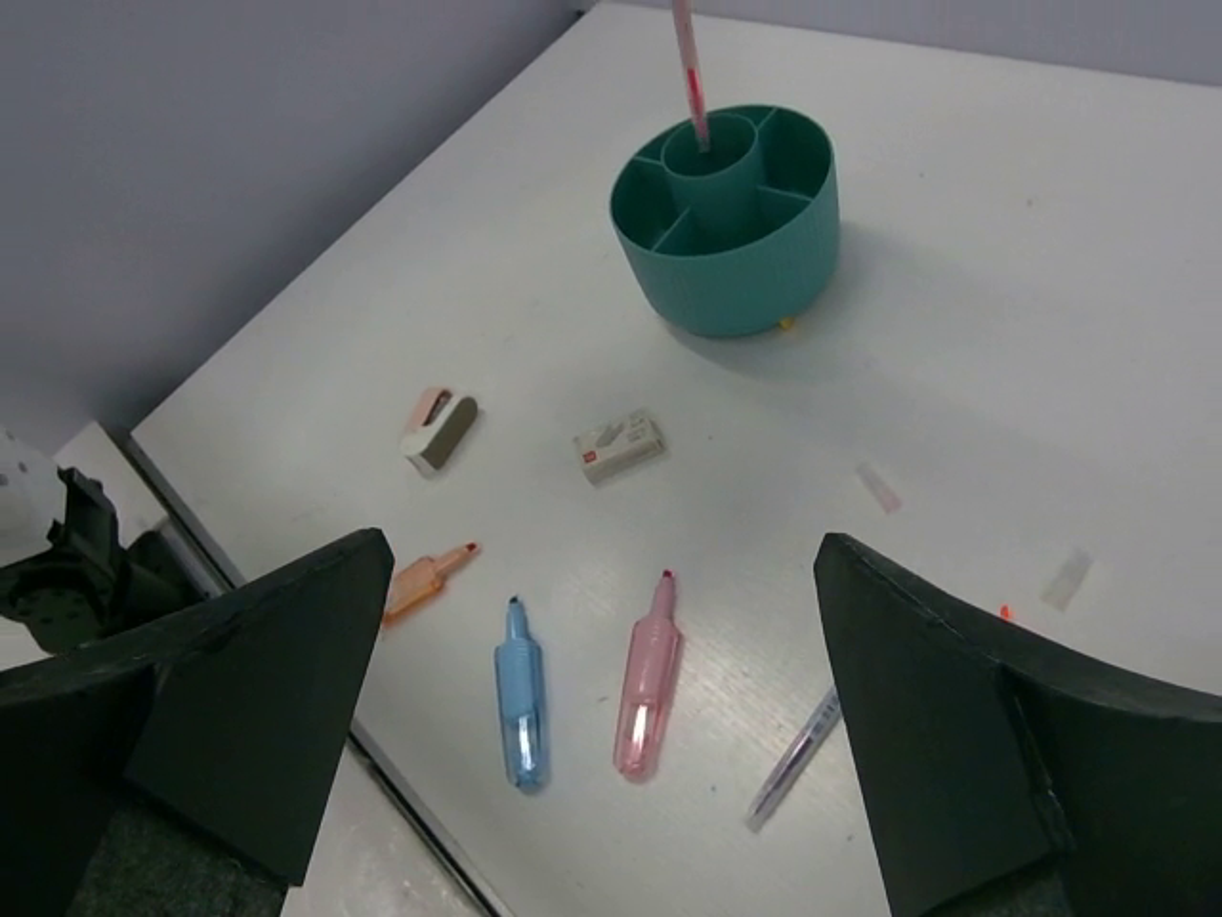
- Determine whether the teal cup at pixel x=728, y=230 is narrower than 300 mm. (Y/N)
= Y.
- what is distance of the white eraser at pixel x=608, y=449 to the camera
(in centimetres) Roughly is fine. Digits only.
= 50
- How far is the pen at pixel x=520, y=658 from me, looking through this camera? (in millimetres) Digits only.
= 442
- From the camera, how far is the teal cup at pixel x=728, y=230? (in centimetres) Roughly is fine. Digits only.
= 49
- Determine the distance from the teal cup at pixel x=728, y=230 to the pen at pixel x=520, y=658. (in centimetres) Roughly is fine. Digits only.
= 30
